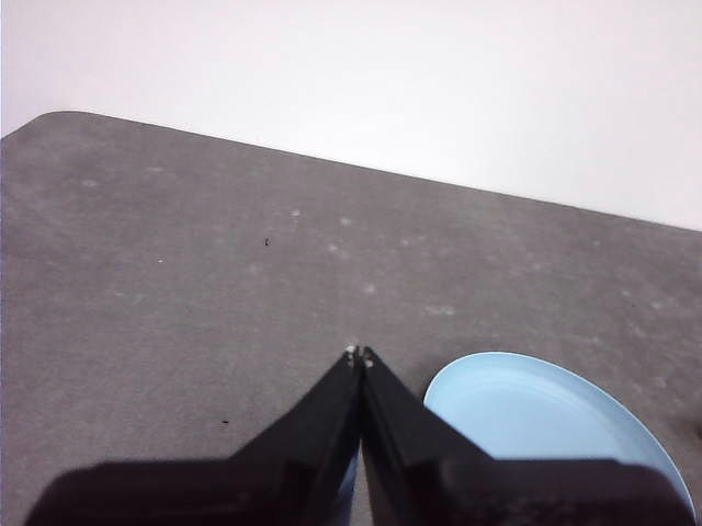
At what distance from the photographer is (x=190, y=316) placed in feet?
1.412

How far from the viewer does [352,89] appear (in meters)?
0.736

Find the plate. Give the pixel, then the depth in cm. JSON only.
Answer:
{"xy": [538, 411], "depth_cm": 42.8}

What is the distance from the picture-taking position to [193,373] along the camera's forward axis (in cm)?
38.1

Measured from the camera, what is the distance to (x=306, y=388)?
0.395m

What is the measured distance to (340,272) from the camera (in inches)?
21.36

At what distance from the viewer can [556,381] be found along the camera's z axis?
45.0 cm

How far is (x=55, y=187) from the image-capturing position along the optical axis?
1.804ft

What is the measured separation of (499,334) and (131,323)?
0.350 metres

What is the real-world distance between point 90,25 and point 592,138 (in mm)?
754

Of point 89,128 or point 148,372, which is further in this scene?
point 89,128

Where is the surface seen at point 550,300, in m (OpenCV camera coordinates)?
(0.228, 0.044, 0.596)

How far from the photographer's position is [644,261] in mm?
749

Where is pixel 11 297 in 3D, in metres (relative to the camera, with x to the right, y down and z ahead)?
(-0.279, 0.027, 0.401)

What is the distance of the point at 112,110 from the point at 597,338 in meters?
0.719

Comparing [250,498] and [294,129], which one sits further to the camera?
[294,129]

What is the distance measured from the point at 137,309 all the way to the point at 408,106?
50.5cm

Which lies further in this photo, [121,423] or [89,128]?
[89,128]
